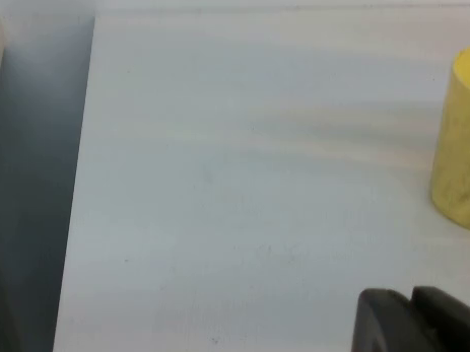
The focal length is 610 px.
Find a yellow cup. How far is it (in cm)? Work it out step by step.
Pixel: (466, 144)
Edge pixels: (460, 51), (460, 224)
Span in pixels = 224 - 51 = 173 px
True span ≈ 9.4 cm
Depth = focal length * true span / span in pixels = 610 * 9.4 / 173 = 33.1 cm
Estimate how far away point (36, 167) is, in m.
0.668
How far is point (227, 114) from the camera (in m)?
0.435
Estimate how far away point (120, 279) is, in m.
0.319
